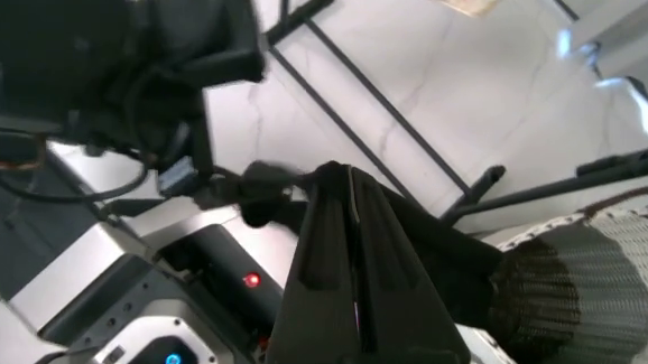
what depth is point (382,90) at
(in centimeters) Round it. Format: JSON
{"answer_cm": 104}
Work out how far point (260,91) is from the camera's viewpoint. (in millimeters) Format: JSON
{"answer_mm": 987}
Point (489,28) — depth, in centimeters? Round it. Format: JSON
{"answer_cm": 113}
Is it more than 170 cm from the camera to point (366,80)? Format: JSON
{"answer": false}
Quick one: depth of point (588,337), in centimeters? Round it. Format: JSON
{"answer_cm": 80}
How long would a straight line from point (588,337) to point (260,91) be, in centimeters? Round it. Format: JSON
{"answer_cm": 97}
